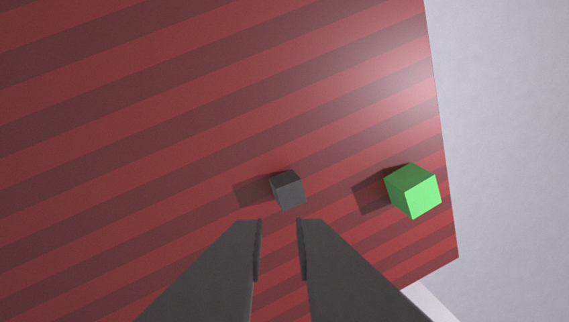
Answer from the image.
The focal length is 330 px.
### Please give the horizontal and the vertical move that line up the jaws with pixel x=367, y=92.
Right: 112 mm; up: 22 mm.

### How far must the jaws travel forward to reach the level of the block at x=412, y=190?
Approx. 301 mm.

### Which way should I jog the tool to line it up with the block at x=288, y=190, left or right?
Right.

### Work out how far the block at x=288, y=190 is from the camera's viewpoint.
Approx. 390 mm.

